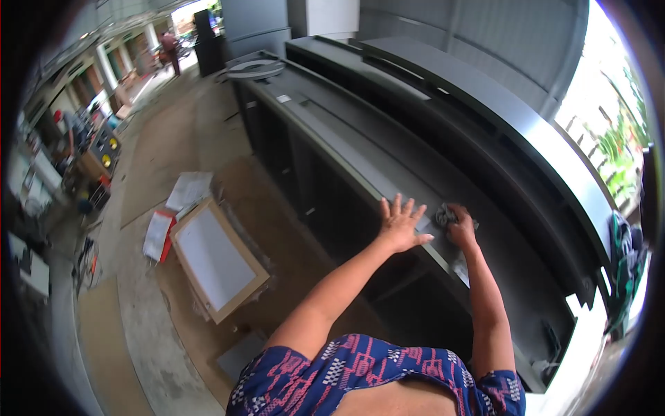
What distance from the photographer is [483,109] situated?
1.535 feet

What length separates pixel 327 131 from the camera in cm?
71.8

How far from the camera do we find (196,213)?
1.14 m

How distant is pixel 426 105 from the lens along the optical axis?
0.60 meters

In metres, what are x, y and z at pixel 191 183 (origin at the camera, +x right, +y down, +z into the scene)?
(-1.167, -0.116, 1.468)

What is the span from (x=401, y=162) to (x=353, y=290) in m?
0.44

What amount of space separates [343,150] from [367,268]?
39.3 cm

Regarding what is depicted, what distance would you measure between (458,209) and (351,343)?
1.398 ft

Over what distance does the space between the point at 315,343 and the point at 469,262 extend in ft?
1.20

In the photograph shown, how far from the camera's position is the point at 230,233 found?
105.9 cm

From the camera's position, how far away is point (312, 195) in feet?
3.69

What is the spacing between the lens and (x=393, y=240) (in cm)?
42.6

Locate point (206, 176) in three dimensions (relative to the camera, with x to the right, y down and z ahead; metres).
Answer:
(-1.023, -0.172, 1.489)

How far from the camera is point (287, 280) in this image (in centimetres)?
126.8

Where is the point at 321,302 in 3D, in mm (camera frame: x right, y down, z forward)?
(-22, 179, 332)

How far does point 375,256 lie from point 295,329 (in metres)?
0.21

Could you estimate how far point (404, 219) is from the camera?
1.545 feet

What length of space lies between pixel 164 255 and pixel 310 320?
1.80 metres
